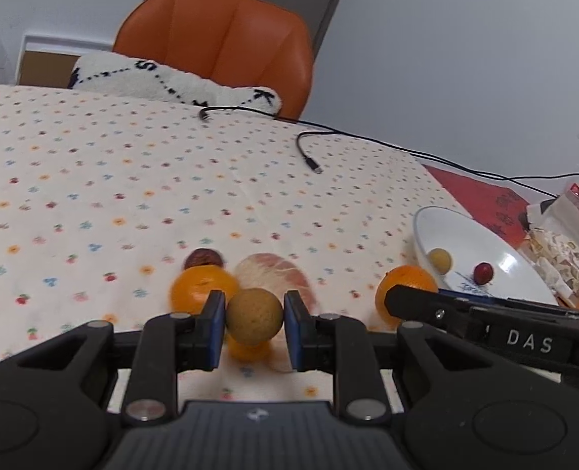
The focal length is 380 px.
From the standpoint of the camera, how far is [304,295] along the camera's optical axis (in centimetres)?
23.5

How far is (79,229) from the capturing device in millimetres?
225

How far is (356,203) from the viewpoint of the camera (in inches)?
16.23

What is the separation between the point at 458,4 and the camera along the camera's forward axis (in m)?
1.020

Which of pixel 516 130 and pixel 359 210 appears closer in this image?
pixel 359 210

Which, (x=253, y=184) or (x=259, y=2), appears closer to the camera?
(x=253, y=184)

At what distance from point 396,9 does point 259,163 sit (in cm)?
128.0

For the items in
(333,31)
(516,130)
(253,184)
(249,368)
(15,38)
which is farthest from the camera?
(333,31)

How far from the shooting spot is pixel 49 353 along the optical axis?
7.5 cm

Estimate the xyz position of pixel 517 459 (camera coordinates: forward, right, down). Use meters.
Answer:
(0.044, 0.037, 0.036)

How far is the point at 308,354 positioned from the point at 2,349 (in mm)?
152

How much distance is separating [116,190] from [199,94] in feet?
1.833

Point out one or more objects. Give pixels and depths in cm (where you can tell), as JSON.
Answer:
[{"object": "pomelo segment", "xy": [281, 275], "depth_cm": 24.6}, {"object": "dark red date", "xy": [203, 257], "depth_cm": 22.5}, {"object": "tan longan", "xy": [255, 313], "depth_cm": 14.3}, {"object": "small kumquat", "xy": [248, 348]}, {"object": "orange chair", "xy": [225, 35], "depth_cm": 81.7}]

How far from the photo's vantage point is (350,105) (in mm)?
1525

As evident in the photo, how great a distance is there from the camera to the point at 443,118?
113.2 cm

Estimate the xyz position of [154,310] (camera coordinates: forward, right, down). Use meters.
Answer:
(0.205, -0.077, 0.044)

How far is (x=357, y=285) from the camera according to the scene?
0.981ft

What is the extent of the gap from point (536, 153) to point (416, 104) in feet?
1.645
